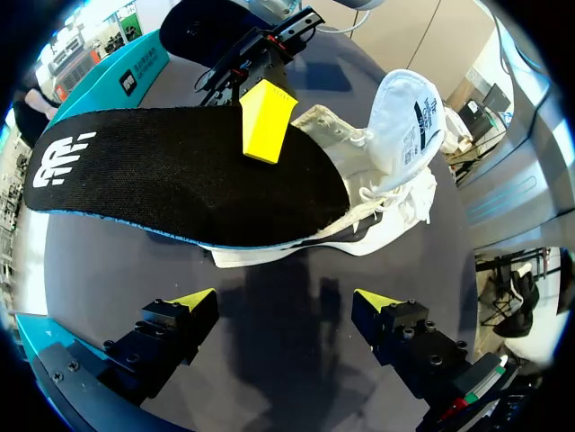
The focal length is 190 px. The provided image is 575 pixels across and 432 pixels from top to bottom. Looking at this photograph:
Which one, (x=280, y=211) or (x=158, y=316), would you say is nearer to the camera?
(x=158, y=316)

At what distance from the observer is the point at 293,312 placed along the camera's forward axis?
18.5 cm

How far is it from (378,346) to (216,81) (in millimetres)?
207

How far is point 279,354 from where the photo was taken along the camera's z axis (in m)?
0.169

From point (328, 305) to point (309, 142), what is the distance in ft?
0.536

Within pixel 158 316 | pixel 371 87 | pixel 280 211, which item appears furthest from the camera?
pixel 371 87

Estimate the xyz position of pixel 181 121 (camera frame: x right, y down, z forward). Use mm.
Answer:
(-47, -44, 69)

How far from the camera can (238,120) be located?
8.6 centimetres

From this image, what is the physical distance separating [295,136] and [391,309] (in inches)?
4.26

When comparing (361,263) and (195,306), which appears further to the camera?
(361,263)

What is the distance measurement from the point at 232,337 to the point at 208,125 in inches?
7.75

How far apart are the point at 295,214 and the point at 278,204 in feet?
0.038

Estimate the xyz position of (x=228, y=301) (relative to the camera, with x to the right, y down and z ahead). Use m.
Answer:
(-0.062, 0.087, 0.184)

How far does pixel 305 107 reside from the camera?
27.8 centimetres

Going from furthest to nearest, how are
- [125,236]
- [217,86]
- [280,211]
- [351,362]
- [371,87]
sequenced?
[371,87] → [125,236] → [351,362] → [217,86] → [280,211]

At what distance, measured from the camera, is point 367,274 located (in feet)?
0.659

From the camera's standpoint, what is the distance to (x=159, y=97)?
286mm

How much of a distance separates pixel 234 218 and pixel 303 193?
4.2 centimetres

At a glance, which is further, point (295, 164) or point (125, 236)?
point (125, 236)

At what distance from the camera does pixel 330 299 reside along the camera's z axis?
0.191m

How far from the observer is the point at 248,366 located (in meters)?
0.161

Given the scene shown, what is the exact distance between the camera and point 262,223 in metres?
0.088

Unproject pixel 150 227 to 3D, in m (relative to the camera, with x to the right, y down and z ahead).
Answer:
(-0.052, 0.003, 0.059)
